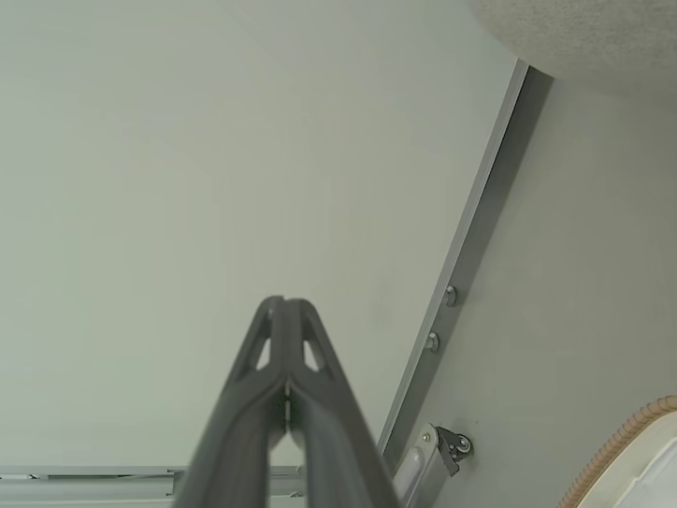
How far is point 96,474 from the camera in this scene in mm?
778

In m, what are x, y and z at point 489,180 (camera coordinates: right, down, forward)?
(0.250, -0.123, 0.819)

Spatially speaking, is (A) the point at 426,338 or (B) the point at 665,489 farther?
(A) the point at 426,338

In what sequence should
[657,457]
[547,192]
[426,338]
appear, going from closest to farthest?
1. [657,457]
2. [547,192]
3. [426,338]

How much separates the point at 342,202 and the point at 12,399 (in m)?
0.621

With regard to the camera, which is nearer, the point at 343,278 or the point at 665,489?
the point at 665,489

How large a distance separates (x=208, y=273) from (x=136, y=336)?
15.8cm

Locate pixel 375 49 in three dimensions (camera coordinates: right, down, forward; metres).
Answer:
(0.045, -0.258, 0.598)

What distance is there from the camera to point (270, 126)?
607 millimetres

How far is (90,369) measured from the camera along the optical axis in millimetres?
685

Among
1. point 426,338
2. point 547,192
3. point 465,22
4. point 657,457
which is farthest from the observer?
point 426,338

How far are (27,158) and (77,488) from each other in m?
0.571

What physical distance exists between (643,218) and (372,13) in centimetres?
39.0

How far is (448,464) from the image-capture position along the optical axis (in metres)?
0.766

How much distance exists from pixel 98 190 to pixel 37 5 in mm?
221

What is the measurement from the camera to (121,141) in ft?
1.835

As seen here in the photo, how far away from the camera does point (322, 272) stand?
72.7 centimetres

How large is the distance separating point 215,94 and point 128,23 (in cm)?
12.6

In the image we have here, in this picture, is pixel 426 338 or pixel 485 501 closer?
pixel 485 501

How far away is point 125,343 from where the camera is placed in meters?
0.684

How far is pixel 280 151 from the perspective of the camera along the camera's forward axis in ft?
2.046

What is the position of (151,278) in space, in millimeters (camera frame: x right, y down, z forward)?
(-278, 36, 649)

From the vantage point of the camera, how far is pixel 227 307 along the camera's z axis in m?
0.708
